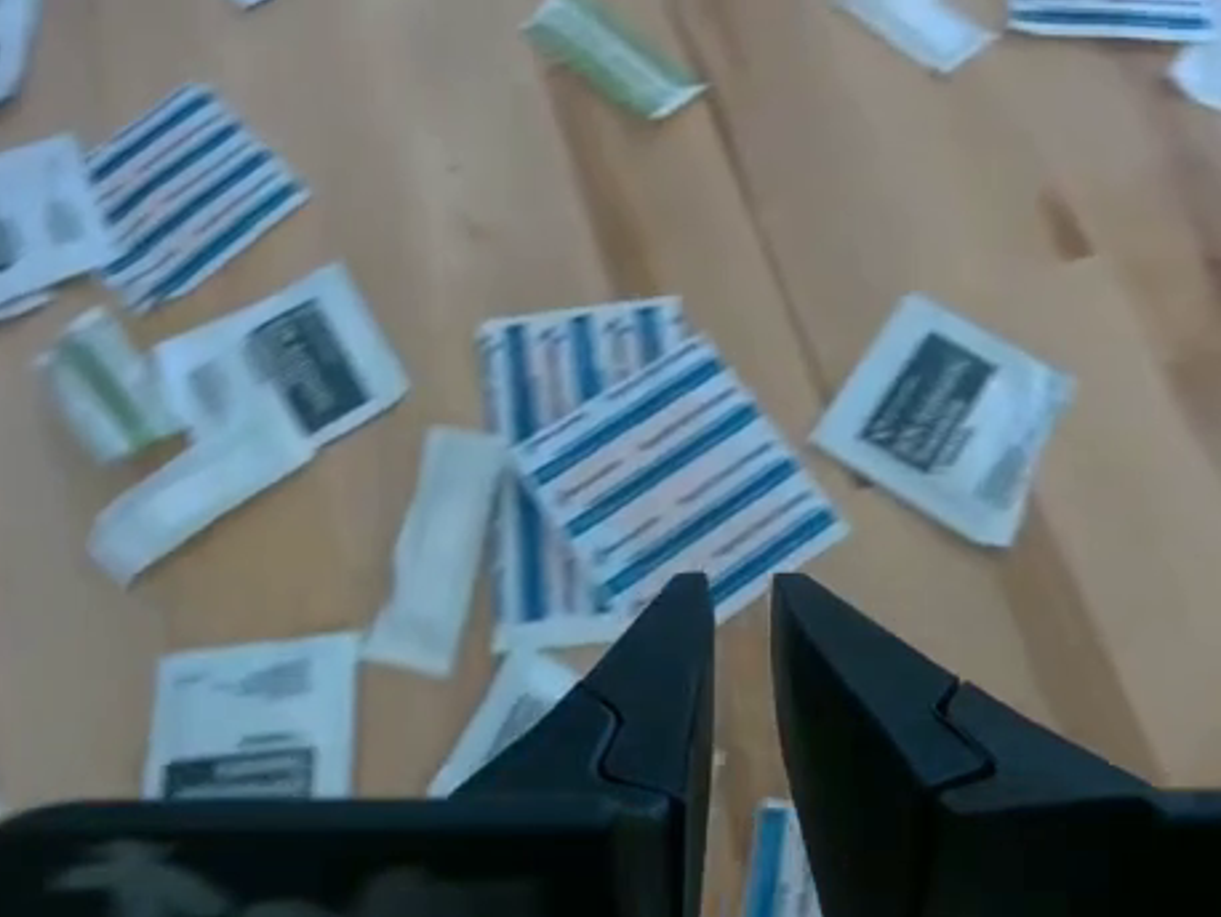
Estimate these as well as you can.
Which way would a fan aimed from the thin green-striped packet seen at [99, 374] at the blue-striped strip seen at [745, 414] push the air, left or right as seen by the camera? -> right
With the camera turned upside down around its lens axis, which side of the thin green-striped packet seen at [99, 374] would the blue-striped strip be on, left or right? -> left
